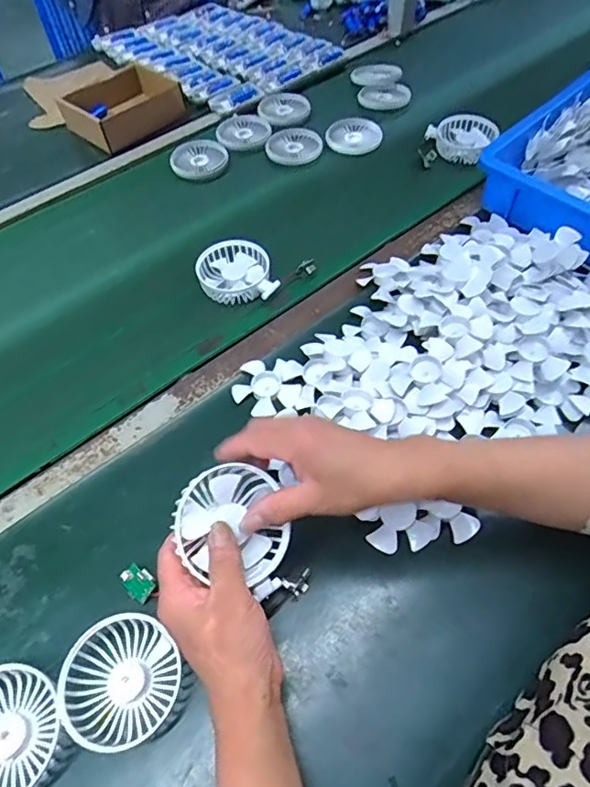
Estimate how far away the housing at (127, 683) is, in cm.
40.4
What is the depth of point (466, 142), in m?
0.81
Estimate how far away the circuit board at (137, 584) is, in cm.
44.9
